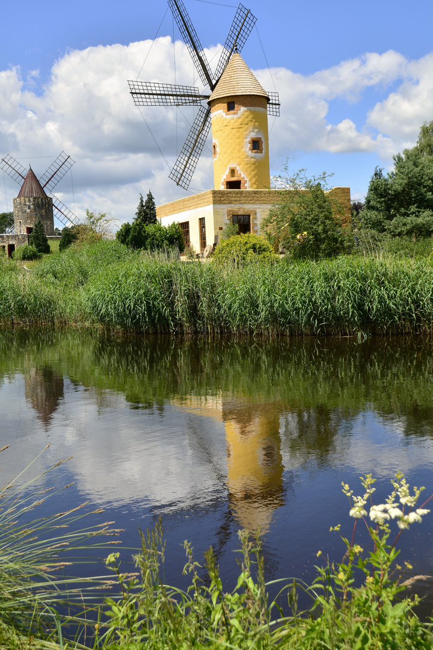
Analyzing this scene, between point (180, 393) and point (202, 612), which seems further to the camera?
point (180, 393)

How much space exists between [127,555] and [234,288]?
11829 millimetres

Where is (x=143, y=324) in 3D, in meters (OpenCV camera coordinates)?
(-2.12, -0.03, 16.16)

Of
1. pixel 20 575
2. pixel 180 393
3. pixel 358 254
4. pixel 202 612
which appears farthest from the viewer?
pixel 358 254

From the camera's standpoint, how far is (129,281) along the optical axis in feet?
53.4

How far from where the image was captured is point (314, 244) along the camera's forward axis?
2075cm

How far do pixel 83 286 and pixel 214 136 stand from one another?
13.4m

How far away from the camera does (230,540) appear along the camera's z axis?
3.78 m

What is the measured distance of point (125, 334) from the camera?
17.2 metres

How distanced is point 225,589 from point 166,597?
1.34 meters

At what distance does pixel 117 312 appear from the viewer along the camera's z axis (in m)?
16.2

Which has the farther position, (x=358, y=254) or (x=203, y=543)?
(x=358, y=254)

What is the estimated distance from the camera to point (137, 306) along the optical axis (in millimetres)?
15820

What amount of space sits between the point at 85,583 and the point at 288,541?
1333 millimetres

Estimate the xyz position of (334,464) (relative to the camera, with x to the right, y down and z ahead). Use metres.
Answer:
(1.11, 1.31, 5.25)

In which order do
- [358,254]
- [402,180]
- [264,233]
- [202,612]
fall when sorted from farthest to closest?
[402,180]
[264,233]
[358,254]
[202,612]

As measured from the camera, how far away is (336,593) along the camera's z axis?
2973 millimetres

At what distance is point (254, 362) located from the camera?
11.4 metres

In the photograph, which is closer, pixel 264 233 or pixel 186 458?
pixel 186 458

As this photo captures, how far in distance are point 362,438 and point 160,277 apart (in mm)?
10953

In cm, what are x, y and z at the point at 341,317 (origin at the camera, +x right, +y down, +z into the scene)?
(317, -19, 1411)

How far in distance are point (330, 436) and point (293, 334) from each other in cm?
861

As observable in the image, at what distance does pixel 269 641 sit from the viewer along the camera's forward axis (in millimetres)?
2072
